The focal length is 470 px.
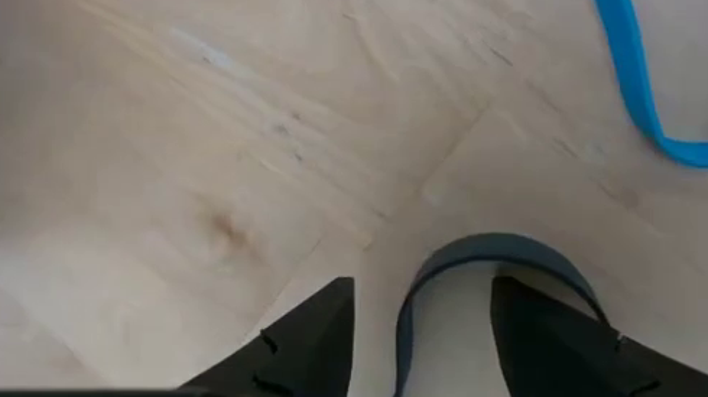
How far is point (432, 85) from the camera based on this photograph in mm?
102

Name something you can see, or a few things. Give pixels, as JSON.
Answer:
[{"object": "dark blue-grey band", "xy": [491, 253]}, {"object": "strand", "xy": [403, 357]}, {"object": "blue band", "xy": [700, 83]}]

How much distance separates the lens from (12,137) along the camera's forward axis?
0.462 feet

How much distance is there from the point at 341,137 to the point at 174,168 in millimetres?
48

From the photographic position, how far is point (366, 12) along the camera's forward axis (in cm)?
10.3

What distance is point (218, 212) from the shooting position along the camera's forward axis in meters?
0.125

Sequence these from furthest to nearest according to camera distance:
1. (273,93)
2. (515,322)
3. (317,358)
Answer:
(273,93)
(515,322)
(317,358)

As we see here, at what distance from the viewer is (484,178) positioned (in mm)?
102

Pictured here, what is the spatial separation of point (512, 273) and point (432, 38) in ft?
0.182

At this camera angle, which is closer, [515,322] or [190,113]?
[515,322]

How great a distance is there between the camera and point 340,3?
10.4cm

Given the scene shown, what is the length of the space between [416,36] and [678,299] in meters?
0.079

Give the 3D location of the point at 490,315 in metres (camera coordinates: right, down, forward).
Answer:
(0.033, 0.028, 0.109)

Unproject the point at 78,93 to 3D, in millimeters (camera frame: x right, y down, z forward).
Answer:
(-74, -28, 130)

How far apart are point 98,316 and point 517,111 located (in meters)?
0.135

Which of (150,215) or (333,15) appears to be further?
(150,215)

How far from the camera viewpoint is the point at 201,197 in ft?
0.412

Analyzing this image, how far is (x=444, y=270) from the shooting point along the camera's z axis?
4.32 inches
